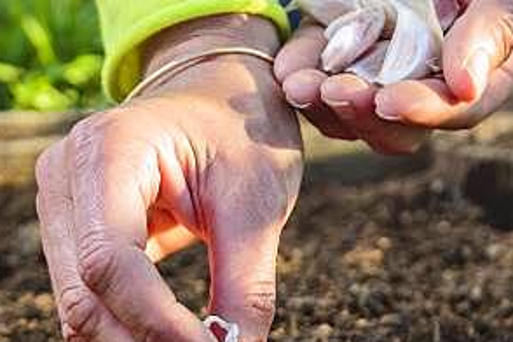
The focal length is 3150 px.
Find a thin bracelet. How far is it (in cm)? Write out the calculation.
Location: (191, 63)
Edge pixels: (126, 93), (264, 49)
Span in pixels = sqrt((264 - 126)^2 + (93 - 49)^2) = 145 px
Physical span: about 4.9 cm
Depth = focal length * physical span / span in pixels = 3150 * 4.9 / 145 = 106.4 cm
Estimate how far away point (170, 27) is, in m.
1.071
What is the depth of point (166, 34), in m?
1.073
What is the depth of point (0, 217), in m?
1.384
